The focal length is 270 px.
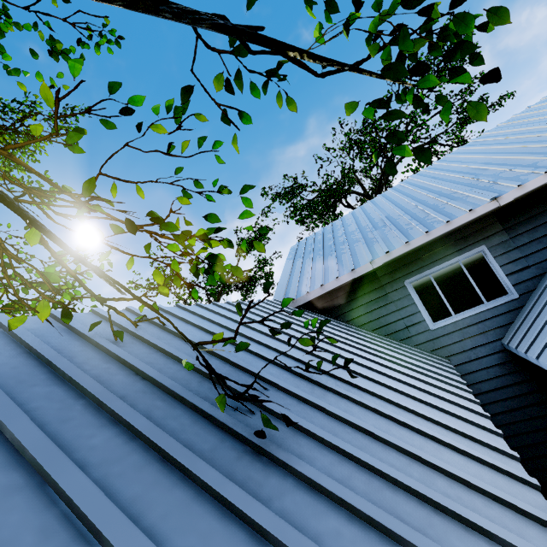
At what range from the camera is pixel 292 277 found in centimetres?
986

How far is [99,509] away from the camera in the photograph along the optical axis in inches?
46.9

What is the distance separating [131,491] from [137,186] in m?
2.79

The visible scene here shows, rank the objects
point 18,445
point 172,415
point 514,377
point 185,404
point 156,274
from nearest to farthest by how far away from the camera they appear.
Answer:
point 18,445
point 172,415
point 185,404
point 156,274
point 514,377

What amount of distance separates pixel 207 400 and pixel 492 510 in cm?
224

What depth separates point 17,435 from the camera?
143 centimetres

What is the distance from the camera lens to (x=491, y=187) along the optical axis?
6719 millimetres

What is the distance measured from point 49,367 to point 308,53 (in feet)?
9.99

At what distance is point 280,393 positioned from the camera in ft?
9.07

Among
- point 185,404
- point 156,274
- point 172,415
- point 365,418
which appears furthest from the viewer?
point 365,418

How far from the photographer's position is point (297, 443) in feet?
6.81

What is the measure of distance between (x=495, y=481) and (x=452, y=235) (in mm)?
6029

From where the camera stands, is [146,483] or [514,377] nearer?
[146,483]

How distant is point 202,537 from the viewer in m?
1.24

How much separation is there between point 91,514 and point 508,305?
26.8 ft

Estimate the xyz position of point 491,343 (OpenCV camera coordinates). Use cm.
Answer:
(518, 166, 651)

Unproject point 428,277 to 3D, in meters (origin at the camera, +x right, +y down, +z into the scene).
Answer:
(4.07, 0.10, 7.18)

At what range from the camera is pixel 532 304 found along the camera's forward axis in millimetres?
5844

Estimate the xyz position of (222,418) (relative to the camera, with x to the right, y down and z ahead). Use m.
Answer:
(-0.38, 1.08, 2.04)

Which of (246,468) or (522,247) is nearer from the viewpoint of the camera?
(246,468)

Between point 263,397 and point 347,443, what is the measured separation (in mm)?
816

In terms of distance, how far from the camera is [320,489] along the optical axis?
5.50 feet

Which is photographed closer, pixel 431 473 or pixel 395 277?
pixel 431 473
